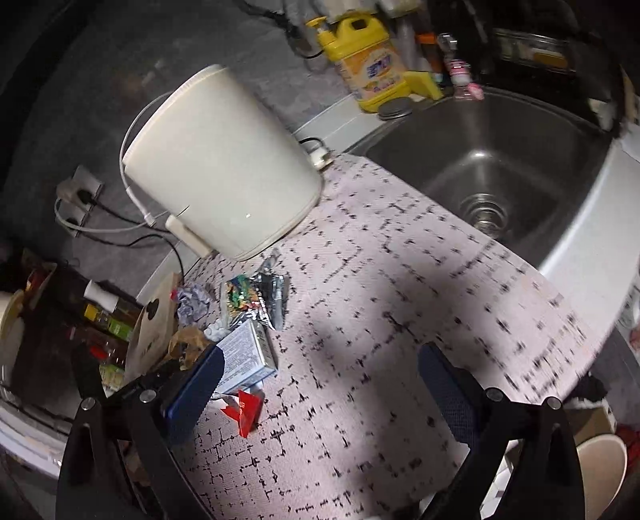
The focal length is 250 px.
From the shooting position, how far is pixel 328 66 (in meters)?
0.383

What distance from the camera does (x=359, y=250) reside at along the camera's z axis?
263mm

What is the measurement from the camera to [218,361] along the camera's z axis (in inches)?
3.93

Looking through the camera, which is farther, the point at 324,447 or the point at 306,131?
the point at 306,131

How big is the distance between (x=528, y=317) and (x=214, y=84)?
37.2 centimetres

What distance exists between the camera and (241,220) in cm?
30.8

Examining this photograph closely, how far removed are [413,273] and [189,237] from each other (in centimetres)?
38.0

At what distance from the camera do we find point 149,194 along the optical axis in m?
0.260

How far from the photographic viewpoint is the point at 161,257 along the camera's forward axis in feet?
1.742

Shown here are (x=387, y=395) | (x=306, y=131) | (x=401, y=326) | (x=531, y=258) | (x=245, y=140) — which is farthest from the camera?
(x=306, y=131)

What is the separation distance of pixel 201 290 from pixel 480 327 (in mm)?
370

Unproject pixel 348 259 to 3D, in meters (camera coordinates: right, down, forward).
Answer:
(0.031, -0.016, 0.266)

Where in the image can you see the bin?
(600, 472)

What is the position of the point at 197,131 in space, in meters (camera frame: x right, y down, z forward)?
(-0.135, -0.156, 0.212)

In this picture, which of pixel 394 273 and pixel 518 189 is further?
pixel 518 189

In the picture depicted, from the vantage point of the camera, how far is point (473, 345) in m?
0.150

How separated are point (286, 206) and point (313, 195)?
0.043m

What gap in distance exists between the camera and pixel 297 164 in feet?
1.010
